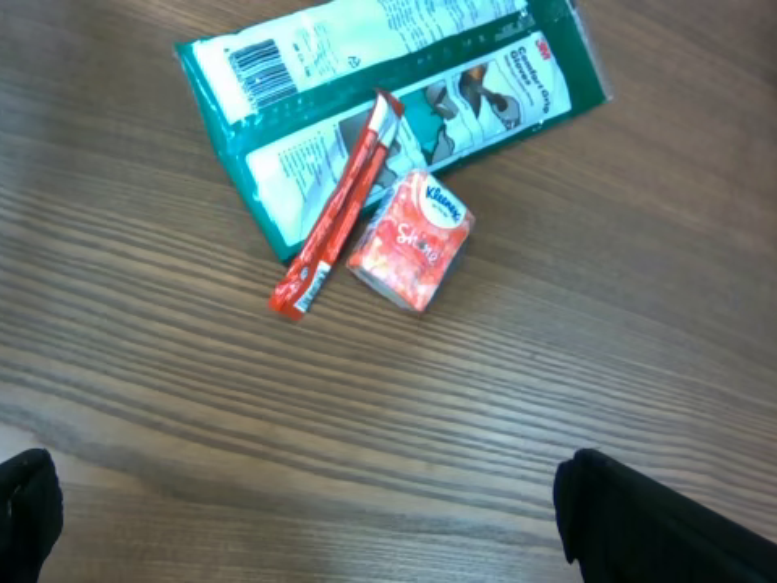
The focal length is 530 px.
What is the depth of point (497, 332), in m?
0.365
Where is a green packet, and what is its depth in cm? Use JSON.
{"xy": [488, 67], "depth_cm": 36.0}
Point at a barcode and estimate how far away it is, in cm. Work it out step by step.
Location: (266, 80)
Edges: (249, 45), (274, 101)
Apparent size = sqrt((274 - 249)^2 + (101 - 45)^2) = 61 px
Physical size ≈ 3.7 cm
Distance = focal length * physical size / apparent size = 530 * 3.7 / 61 = 32.1 cm
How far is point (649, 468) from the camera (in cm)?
39.6
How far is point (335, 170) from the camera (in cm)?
32.4
